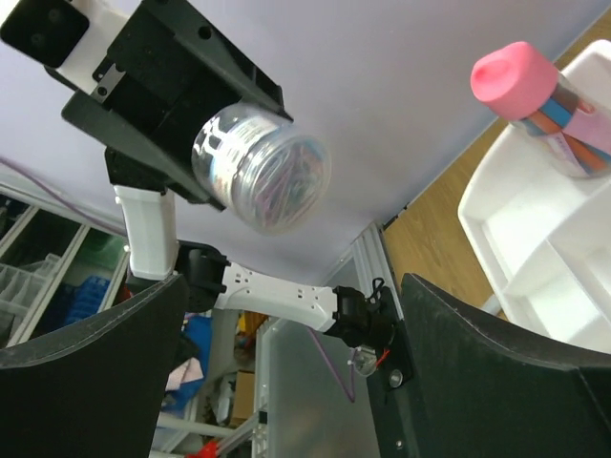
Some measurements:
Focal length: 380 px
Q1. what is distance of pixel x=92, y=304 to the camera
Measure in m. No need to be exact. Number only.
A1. 2.25

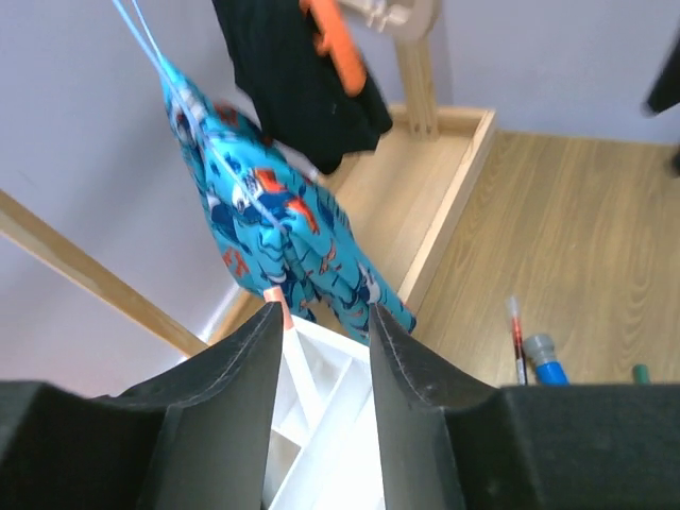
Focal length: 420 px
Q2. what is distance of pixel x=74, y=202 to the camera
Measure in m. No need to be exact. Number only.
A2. 0.47

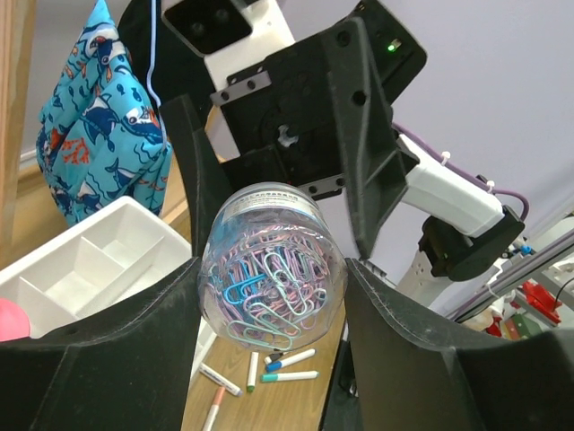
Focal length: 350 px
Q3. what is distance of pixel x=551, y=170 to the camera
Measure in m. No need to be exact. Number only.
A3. 0.75

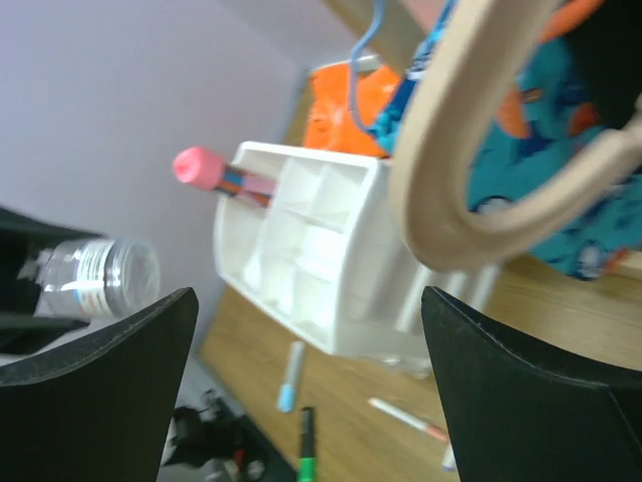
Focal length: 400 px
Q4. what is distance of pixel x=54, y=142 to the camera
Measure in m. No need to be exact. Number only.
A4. 0.70

